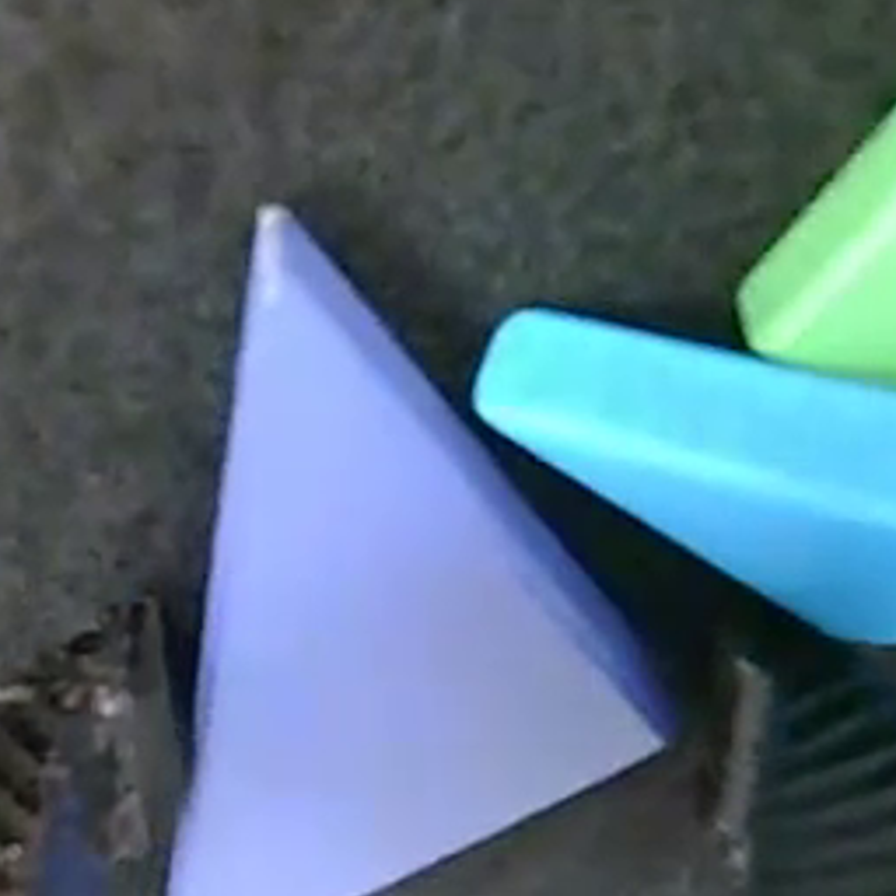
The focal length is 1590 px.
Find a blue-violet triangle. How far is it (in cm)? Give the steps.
Pixel: (362, 600)
Opposite edges: (207, 596), (641, 654)
Apparent span = √((641 − 207)² + (654 − 596)²) = 438 px
Physical span ≈ 3.4 cm
Depth = focal length × physical span ÷ apparent span = 1590 × 3.4 ÷ 438 = 12.3 cm
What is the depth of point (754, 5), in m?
0.099
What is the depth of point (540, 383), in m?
0.104
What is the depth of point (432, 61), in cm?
10.2
